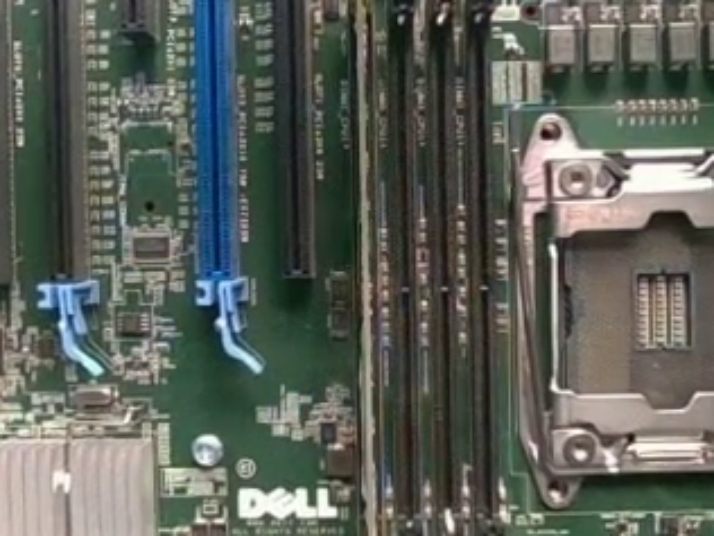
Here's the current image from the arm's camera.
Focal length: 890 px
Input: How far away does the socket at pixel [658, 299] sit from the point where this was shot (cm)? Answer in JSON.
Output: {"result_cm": 23.9}
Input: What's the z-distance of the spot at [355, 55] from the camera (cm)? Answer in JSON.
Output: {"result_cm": 23.4}
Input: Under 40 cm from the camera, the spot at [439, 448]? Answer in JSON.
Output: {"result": true}
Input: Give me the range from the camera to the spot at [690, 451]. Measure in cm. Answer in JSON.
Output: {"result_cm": 23.7}
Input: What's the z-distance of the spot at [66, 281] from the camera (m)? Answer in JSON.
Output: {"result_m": 0.233}
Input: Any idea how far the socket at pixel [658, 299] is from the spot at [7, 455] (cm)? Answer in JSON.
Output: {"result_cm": 17.8}
